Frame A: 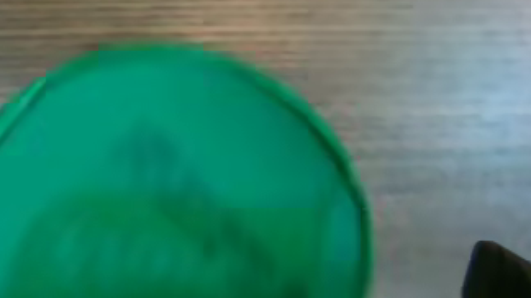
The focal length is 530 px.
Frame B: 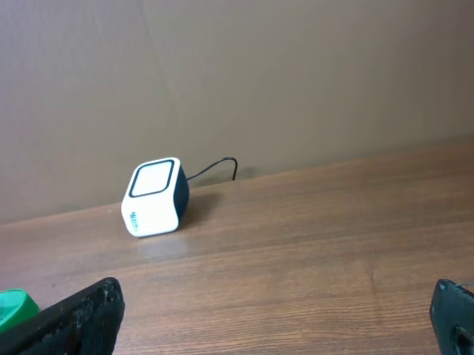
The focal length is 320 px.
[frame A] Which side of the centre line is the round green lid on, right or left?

left

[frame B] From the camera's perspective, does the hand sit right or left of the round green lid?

right

